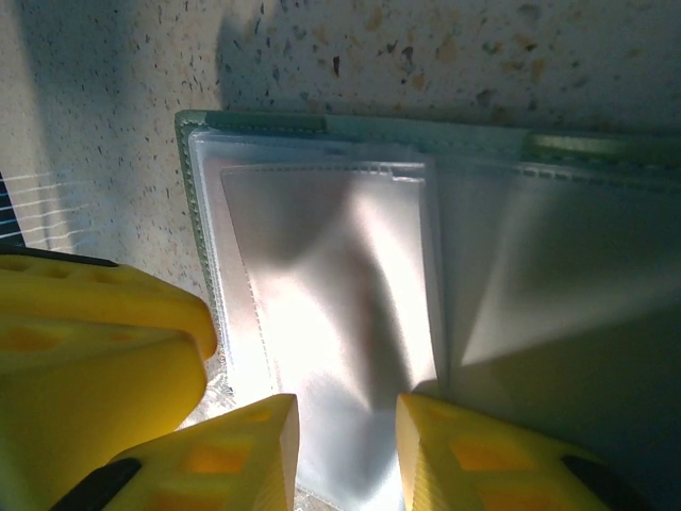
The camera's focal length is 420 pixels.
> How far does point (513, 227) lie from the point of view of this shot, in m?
~0.064 meters
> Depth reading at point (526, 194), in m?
~0.062 meters
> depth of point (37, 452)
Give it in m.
~0.063 meters
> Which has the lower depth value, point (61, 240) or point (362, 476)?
Point (362, 476)
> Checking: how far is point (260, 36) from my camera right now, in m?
~0.097 meters
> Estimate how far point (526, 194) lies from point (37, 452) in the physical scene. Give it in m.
~0.084 meters
